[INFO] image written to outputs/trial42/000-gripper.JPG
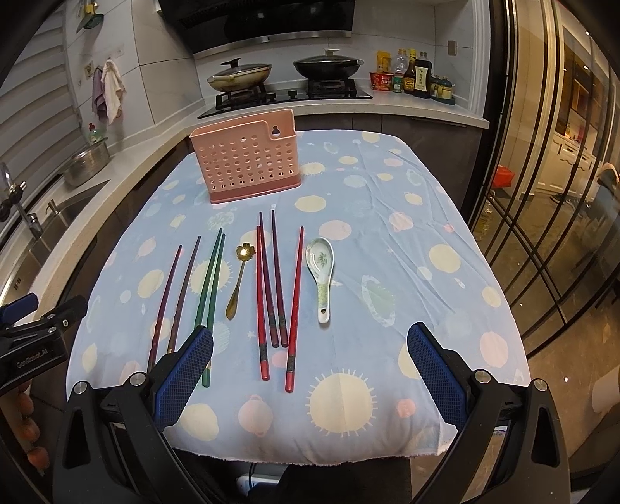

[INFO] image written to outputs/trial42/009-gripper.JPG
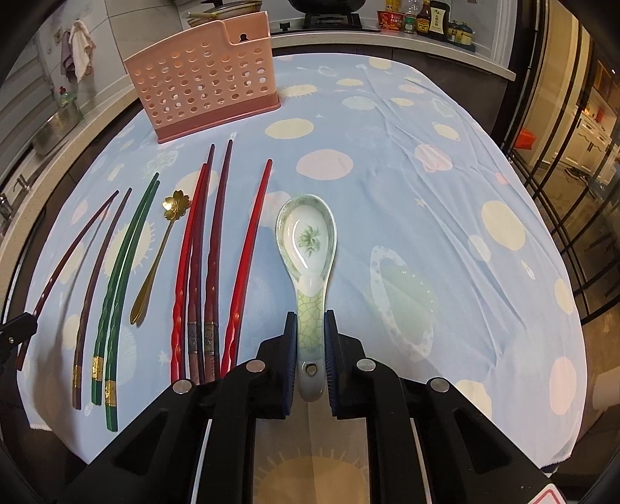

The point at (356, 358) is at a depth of 8.2 cm.
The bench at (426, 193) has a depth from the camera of 17.7 cm.
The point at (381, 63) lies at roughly 37.9 cm from the camera.
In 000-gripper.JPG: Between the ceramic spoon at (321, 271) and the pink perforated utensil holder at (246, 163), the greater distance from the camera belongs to the pink perforated utensil holder.
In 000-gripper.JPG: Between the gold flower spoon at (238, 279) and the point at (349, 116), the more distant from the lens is the point at (349, 116).
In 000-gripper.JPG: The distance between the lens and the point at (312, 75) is 86.5 cm.
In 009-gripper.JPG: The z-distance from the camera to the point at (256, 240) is 16.2 cm.
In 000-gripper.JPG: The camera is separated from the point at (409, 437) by 17.0 cm.
